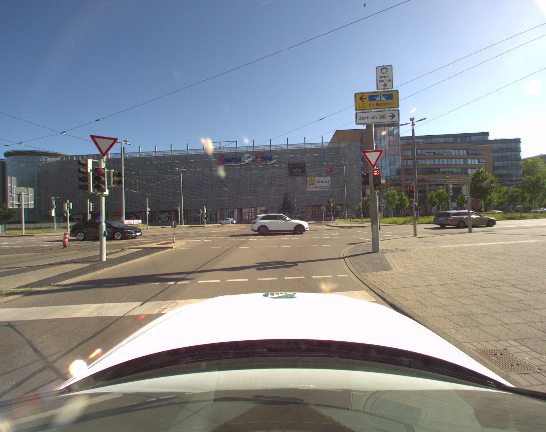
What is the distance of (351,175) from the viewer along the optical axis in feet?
202

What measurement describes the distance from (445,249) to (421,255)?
169 cm

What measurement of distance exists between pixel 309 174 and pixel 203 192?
33.3 metres

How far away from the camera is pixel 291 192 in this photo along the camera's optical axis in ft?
205

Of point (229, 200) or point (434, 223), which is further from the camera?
point (229, 200)

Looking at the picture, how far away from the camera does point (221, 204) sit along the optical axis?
63677mm

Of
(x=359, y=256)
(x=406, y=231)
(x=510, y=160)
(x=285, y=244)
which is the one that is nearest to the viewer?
(x=359, y=256)

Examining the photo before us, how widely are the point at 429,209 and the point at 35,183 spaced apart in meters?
129

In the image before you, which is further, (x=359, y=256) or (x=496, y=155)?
(x=496, y=155)

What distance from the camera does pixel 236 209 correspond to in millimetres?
64236

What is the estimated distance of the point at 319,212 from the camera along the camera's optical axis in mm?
64715

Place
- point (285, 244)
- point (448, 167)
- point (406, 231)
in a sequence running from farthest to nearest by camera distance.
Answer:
point (448, 167)
point (406, 231)
point (285, 244)

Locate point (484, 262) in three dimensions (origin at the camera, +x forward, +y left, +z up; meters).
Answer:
(5.40, -5.49, -1.25)

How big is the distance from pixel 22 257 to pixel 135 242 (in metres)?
4.71

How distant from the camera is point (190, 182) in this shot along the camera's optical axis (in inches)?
2534

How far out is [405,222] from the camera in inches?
939

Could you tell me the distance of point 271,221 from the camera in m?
15.7

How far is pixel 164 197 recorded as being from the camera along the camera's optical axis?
212 ft

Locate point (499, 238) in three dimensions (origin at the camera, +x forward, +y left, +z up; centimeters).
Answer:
(953, -1038, -110)

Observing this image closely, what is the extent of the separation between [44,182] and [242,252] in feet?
312

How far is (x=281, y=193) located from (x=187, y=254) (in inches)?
2176

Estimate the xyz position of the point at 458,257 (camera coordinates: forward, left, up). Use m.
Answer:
(6.24, -5.54, -1.28)

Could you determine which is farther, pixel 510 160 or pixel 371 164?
pixel 510 160
